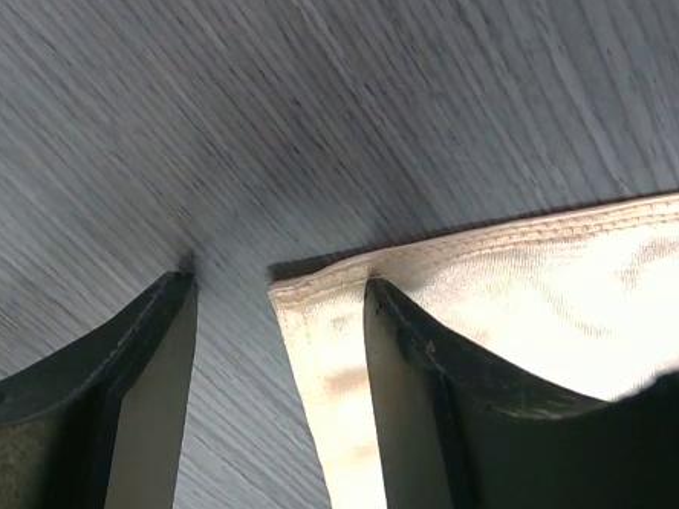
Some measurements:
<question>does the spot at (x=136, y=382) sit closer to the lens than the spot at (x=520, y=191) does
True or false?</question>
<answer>true</answer>
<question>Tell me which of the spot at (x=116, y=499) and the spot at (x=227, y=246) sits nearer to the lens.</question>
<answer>the spot at (x=116, y=499)</answer>
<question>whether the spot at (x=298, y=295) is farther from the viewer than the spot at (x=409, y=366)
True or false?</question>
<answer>true</answer>
